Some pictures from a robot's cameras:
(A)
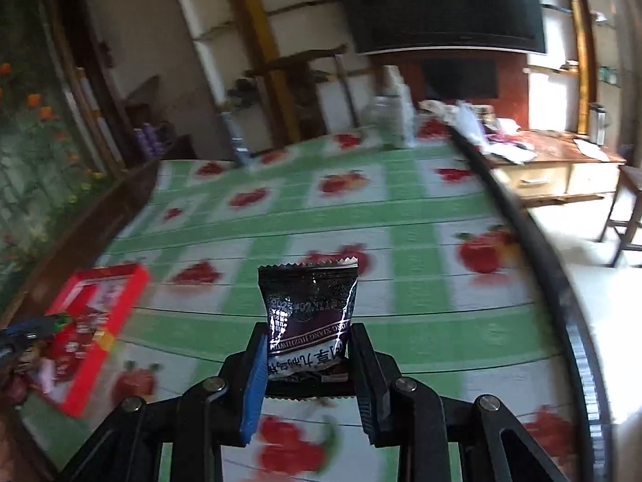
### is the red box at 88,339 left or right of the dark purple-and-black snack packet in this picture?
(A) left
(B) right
(A) left

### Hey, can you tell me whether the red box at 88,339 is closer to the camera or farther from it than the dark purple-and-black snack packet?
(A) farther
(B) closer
(A) farther

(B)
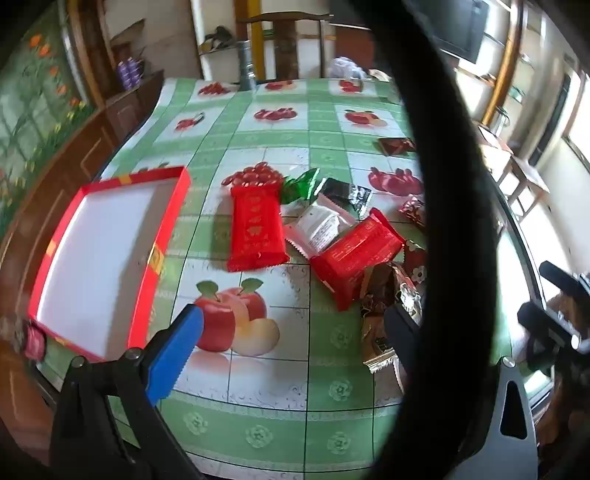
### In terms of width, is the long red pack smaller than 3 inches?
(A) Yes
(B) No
(A) Yes

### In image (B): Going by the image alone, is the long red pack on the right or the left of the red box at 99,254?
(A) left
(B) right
(B) right

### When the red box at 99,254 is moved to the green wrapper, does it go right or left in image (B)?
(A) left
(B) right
(B) right

